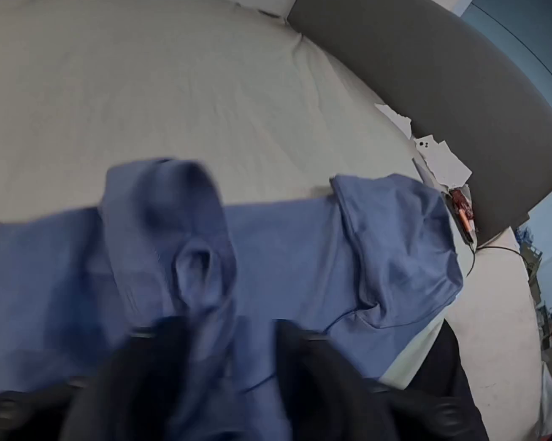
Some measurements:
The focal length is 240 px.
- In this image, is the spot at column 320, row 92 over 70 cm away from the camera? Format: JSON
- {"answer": false}
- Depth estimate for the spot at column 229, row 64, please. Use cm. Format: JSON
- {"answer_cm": 35.5}
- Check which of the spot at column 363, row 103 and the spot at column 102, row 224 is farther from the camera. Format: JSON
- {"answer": "spot at column 363, row 103"}
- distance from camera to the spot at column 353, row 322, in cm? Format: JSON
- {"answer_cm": 18.2}
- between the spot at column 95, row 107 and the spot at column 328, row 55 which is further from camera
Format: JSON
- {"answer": "spot at column 328, row 55"}
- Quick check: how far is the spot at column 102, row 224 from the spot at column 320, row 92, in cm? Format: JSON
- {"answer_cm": 50.8}
